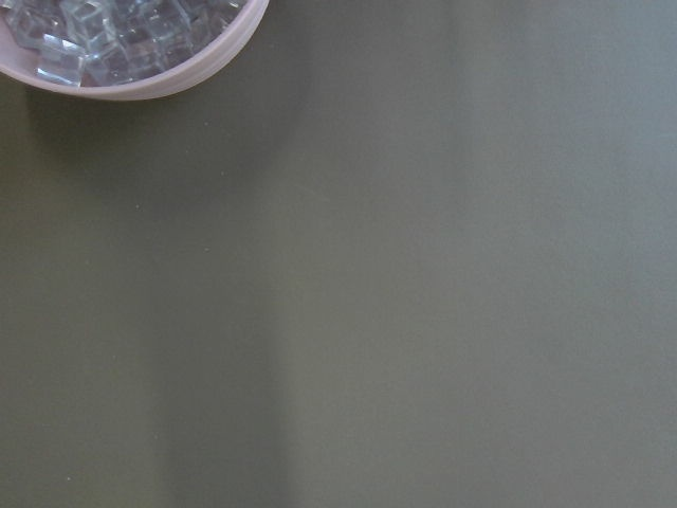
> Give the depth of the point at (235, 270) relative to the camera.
345 millimeters
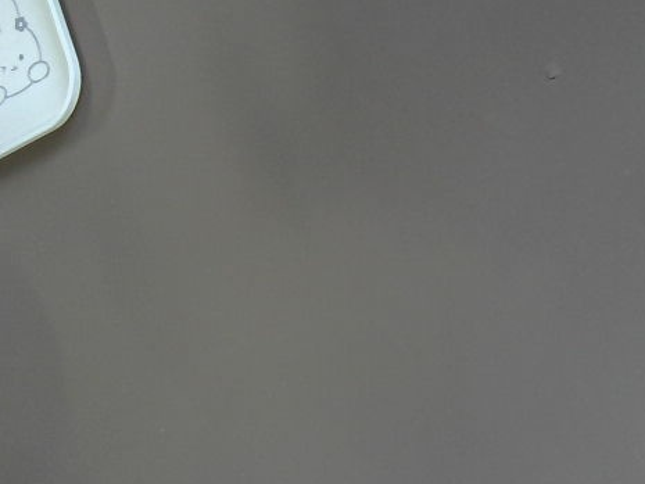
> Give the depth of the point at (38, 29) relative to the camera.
414 millimeters
